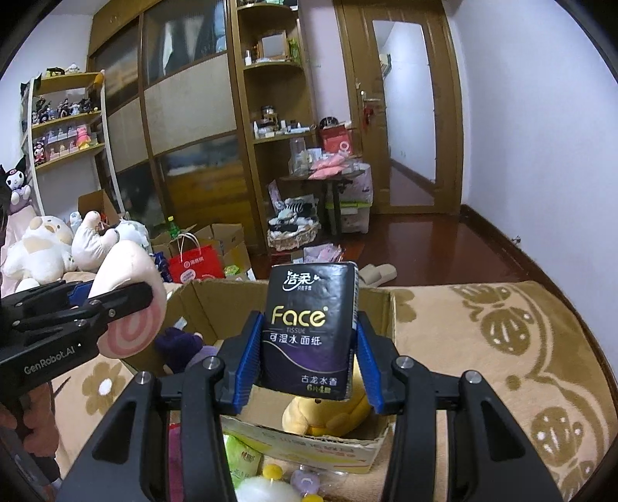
Question: how far away is the point at (287, 130) from the camera in this shot
Answer: 1.24 m.

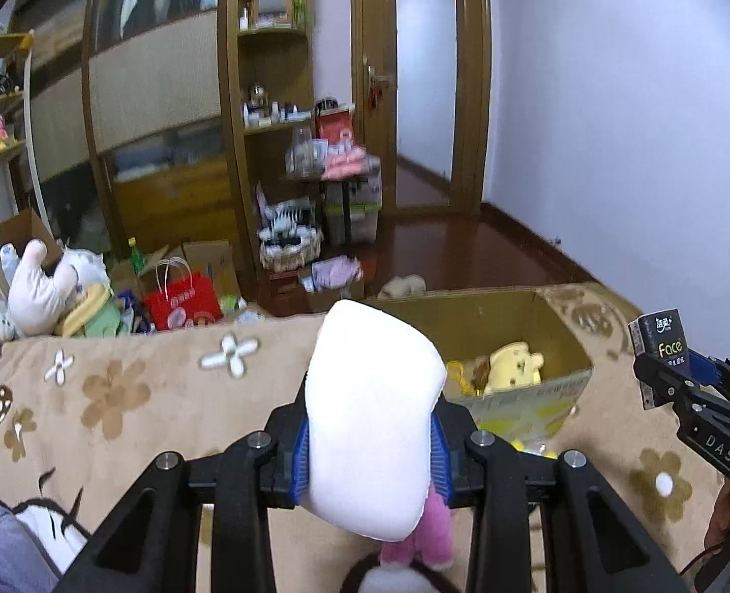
Question: how far away is the point at (242, 108) from the camera in this shot
Answer: 1.01 m.

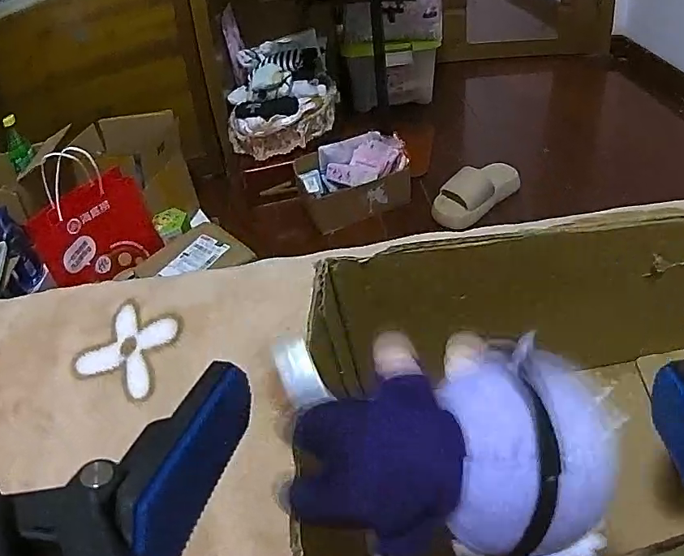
Question: how far away is the point at (527, 159) from the camera in this shot
Answer: 1.26 m.

